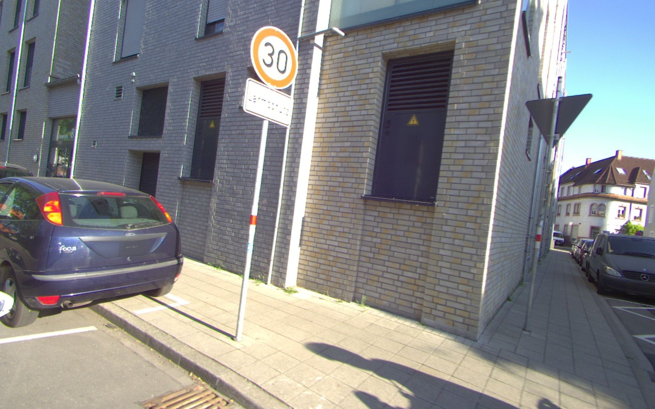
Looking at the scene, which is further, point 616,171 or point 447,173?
point 616,171

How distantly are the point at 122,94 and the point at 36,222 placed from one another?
24.1 feet

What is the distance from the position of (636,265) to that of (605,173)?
54161 mm

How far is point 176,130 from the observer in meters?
7.81

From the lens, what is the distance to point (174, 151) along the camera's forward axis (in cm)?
779

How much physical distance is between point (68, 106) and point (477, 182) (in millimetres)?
13491

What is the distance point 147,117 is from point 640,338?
38.2ft

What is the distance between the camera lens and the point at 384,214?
17.2 ft

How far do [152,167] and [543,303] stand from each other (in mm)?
10067

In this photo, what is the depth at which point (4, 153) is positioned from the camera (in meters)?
15.1

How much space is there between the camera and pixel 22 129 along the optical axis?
14.7 metres

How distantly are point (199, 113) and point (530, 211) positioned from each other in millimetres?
9147

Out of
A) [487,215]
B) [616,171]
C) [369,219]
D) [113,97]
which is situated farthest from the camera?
[616,171]

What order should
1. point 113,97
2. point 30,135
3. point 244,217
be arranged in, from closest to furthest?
point 244,217 → point 113,97 → point 30,135

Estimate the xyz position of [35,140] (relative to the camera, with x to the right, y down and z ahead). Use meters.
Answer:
(-11.23, -2.68, 12.88)

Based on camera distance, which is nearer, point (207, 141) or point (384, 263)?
point (384, 263)

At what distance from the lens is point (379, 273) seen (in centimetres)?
523

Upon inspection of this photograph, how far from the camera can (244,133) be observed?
6543 millimetres

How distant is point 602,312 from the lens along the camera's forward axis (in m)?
7.17

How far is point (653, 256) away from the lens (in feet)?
32.2

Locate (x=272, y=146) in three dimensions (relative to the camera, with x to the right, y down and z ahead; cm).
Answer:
(-101, -116, 599)

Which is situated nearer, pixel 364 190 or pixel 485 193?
pixel 485 193

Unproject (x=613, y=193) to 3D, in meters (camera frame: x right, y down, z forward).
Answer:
(42.03, -2.94, 49.72)
